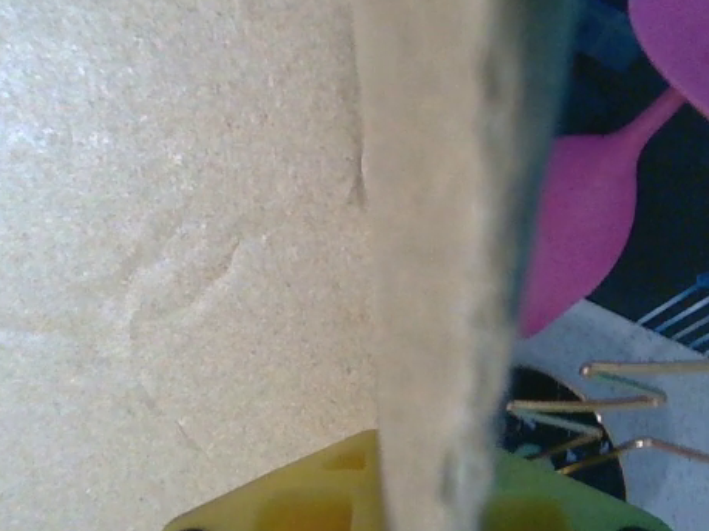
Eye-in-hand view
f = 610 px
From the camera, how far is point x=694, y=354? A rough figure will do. ~53 centimeters
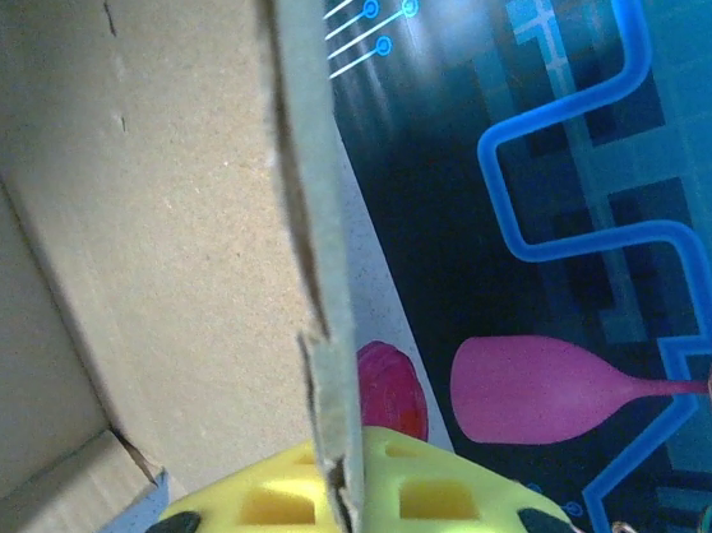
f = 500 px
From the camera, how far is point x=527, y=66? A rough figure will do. ~42 centimeters
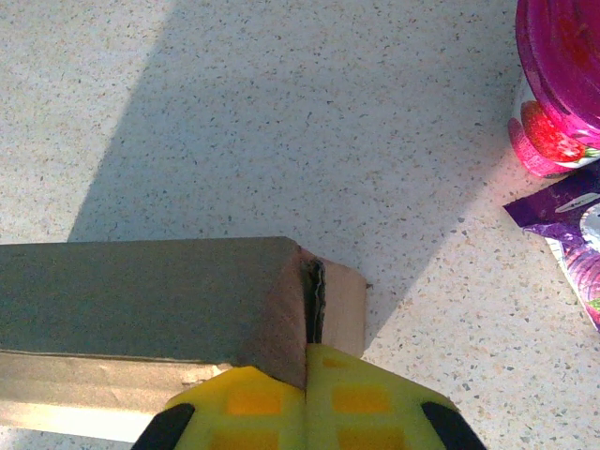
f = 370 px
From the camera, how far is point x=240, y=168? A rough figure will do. ~30 centimeters
